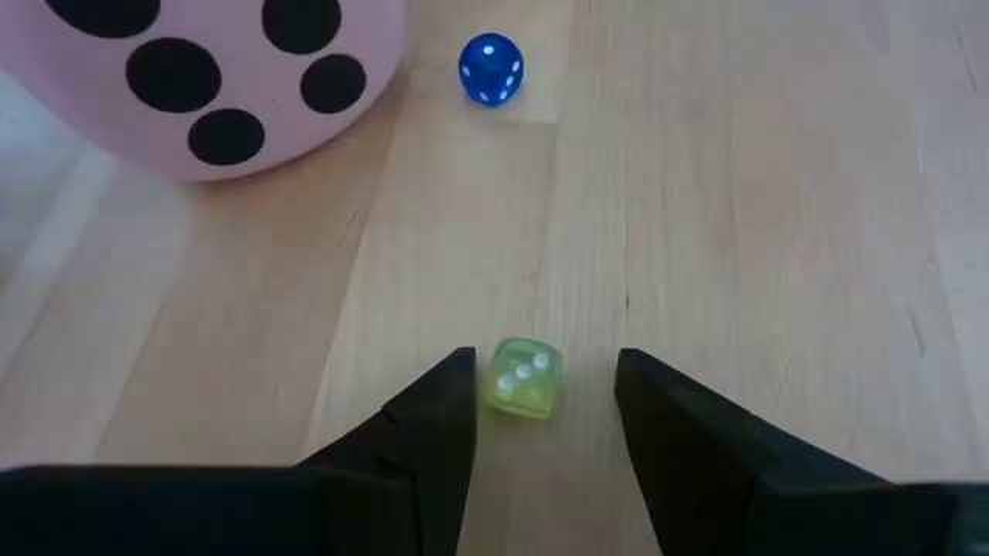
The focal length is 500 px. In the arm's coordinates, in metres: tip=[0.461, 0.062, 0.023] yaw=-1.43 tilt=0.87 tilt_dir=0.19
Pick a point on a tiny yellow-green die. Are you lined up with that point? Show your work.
Tiny yellow-green die: at (526, 380)
Going straight down, the gripper lands at: (545, 370)
Offset right in the image ~ -0.005 m
Offset up in the image ~ -0.004 m
Image right, in the arm's axes = (cos(yaw), sin(yaw)) = (cos(-1.43), sin(-1.43)) = (0.140, -0.990)
Image up, in the arm's axes = (-sin(yaw), cos(yaw)) = (0.990, 0.140)
Move = offset right * image right + offset up * image up = -0.005 * (0.140, -0.990) + (-0.004) * (0.990, 0.140) = (-0.005, 0.004) m
Target = tip + move = (0.461, 0.062) + (-0.005, 0.004) = (0.456, 0.066) m
Distance to move = sqrt((-0.005)**2 + 0.004**2) = 0.006 m
Lined up (within 0.02 m)? 0.006 < 0.02, so yes
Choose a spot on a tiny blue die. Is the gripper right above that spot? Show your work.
Tiny blue die: at (493, 70)
Going straight down, the gripper lands at: (545, 370)
Offset right in the image ~ -0.011 m
Offset up in the image ~ 0.082 m
Image right, in the arm's axes = (cos(yaw), sin(yaw)) = (cos(-1.43), sin(-1.43)) = (0.140, -0.990)
Image up, in the arm's axes = (-sin(yaw), cos(yaw)) = (0.990, 0.140)
Move = offset right * image right + offset up * image up = -0.011 * (0.140, -0.990) + 0.082 * (0.990, 0.140) = (0.080, 0.022) m
Target = tip + move = (0.461, 0.062) + (0.080, 0.022) = (0.541, 0.084) m
Distance to move = sqrt(0.080**2 + 0.022**2) = 0.083 m
Lined up (within 0.02 m)? 0.083 >= 0.02, so no
